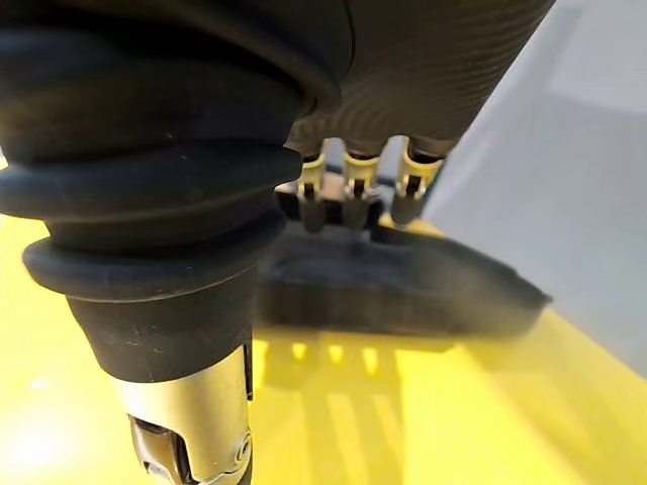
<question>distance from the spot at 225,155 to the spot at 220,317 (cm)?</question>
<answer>Somewhere around 3.0 cm.</answer>
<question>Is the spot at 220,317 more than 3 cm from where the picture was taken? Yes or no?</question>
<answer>Yes</answer>
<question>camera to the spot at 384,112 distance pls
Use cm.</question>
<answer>Depth: 7.6 cm.</answer>
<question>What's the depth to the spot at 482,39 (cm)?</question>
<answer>The spot at 482,39 sits about 5.3 cm away.</answer>
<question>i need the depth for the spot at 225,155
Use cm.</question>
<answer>The spot at 225,155 sits about 4.7 cm away.</answer>
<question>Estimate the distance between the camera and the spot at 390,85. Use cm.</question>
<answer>That's 6.6 cm.</answer>
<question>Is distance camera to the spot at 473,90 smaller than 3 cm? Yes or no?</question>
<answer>No</answer>
